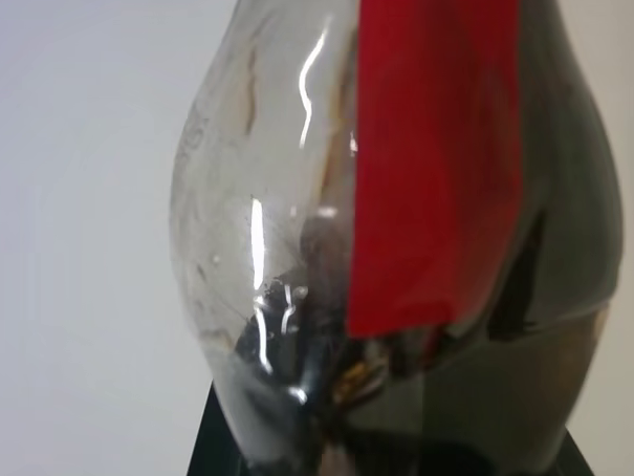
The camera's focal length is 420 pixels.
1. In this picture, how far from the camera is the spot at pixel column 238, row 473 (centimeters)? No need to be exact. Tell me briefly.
Roughly 7 cm from the viewpoint.
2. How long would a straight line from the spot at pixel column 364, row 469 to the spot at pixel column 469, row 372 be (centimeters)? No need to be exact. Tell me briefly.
My estimate is 3 cm.
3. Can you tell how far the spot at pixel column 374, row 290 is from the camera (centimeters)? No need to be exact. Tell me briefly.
Depth: 14 cm.
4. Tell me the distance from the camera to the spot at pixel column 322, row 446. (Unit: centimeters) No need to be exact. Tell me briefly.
Its depth is about 6 cm.
